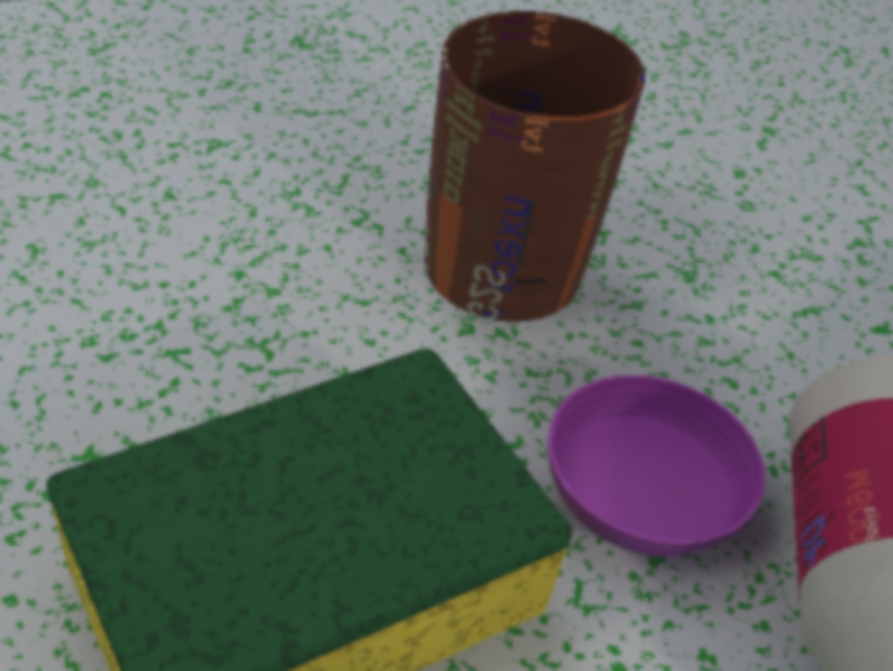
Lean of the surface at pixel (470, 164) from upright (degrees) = 1
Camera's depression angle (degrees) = 44
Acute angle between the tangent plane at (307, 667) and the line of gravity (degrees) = 1
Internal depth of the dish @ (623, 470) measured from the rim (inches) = 0.5
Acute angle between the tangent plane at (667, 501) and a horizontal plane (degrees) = 0
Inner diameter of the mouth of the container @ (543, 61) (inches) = 2.2
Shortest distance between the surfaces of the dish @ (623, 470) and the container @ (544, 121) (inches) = 1.6
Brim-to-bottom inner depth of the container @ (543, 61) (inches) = 2.8
